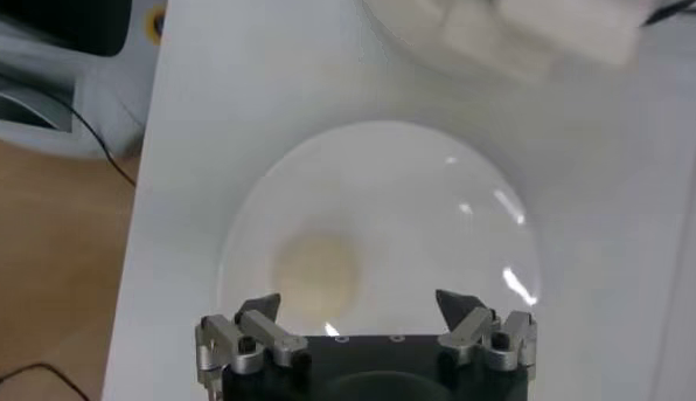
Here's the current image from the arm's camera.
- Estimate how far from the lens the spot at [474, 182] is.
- approx. 37.9 centimetres
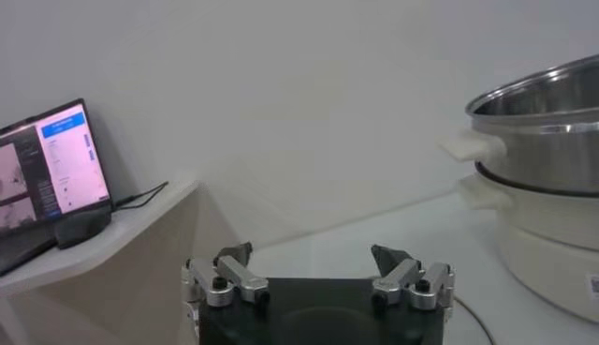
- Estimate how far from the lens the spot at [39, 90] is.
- approx. 70.6 centimetres
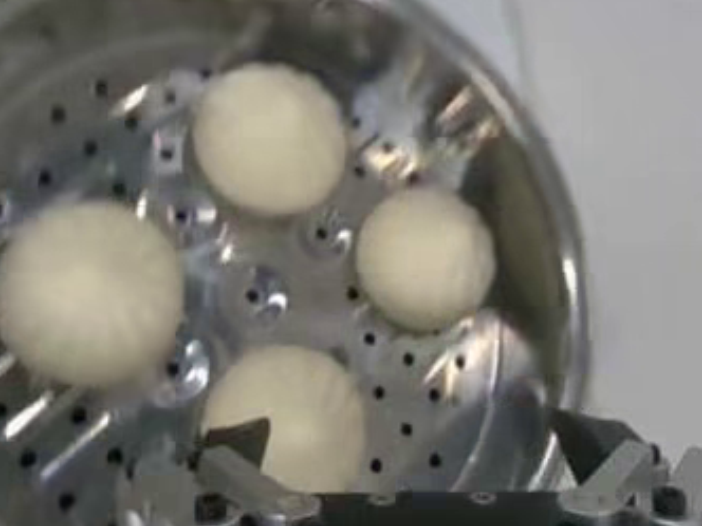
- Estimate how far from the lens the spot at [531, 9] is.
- approx. 66.4 centimetres
